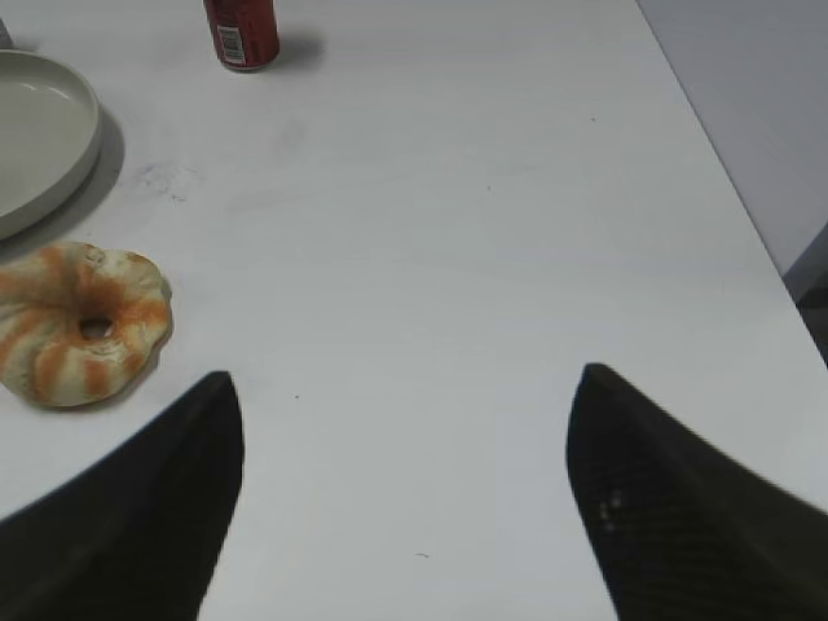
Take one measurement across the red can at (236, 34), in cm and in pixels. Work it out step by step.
Real size: about 5.6 cm
Opposite edges: (212, 39), (277, 27)
Size in pixels = sqrt((277 - 212)^2 + (39 - 27)^2) = 66 px
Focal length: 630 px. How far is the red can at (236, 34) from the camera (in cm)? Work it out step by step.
Distance from the camera = focal length * real size / size in pixels = 630 * 5.6 / 66 = 53.5 cm
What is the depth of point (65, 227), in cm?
46.1
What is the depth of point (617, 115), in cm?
50.1
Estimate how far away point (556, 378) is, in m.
0.36
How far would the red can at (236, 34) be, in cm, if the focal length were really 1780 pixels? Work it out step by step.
Distance from the camera = focal length * real size / size in pixels = 1780 * 5.6 / 66 = 151.0 cm
